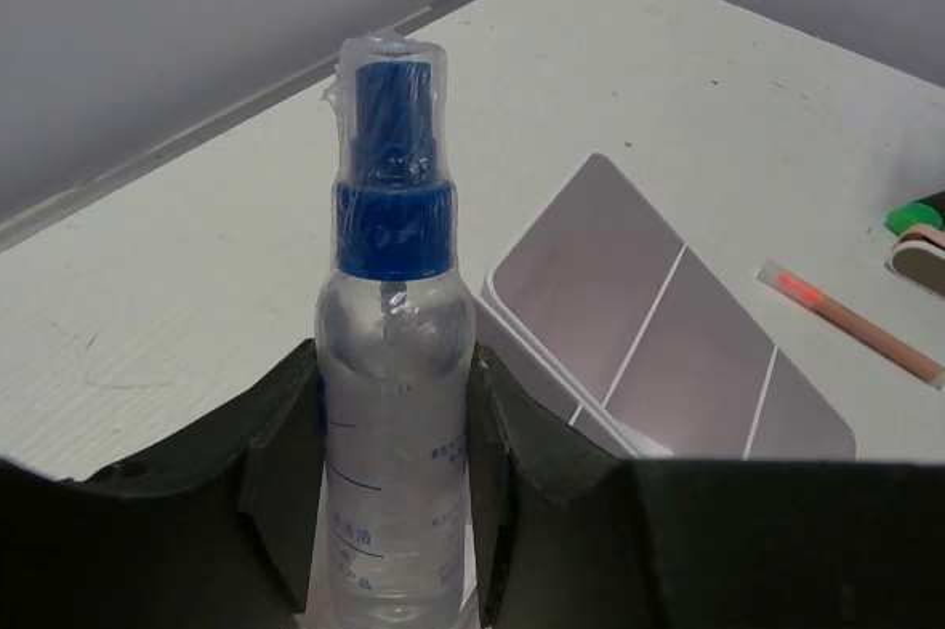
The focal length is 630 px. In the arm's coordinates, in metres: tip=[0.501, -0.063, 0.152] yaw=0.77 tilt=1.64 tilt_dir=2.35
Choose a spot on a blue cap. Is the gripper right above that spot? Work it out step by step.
Blue cap: at (394, 194)
Going straight down, the gripper lands at: (397, 358)
Offset right in the image: about -0.006 m
Offset up in the image: about -0.001 m
Image right, in the arm's axes = (cos(yaw), sin(yaw)) = (cos(0.77), sin(0.77)) = (0.718, 0.696)
Image up, in the arm's axes = (-sin(yaw), cos(yaw)) = (-0.696, 0.718)
Move = offset right * image right + offset up * image up = -0.006 * (0.718, 0.696) + (-0.001) * (-0.696, 0.718) = (-0.004, -0.005) m
New position = tip + move = (0.501, -0.063) + (-0.004, -0.005) = (0.497, -0.068) m
Length of the move = sqrt((-0.004)^2 + (-0.005)^2) = 0.006 m
Lined up (within 0.02 m)? 0.006 < 0.02, so yes
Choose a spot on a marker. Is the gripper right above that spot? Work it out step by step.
Marker: at (772, 274)
Going straight down, the gripper lands at: (397, 358)
Offset right in the image: about 0.257 m
Offset up in the image: about 0.196 m
Image right, in the arm's axes = (cos(yaw), sin(yaw)) = (cos(0.77), sin(0.77)) = (0.718, 0.696)
Image up, in the arm's axes = (-sin(yaw), cos(yaw)) = (-0.696, 0.718)
Move = offset right * image right + offset up * image up = 0.257 * (0.718, 0.696) + 0.196 * (-0.696, 0.718) = (0.048, 0.320) m
New position = tip + move = (0.501, -0.063) + (0.048, 0.320) = (0.549, 0.257) m
Length of the move = sqrt(0.048^2 + 0.320^2) = 0.324 m
Lined up (within 0.02 m)? 0.324 >= 0.02, so no
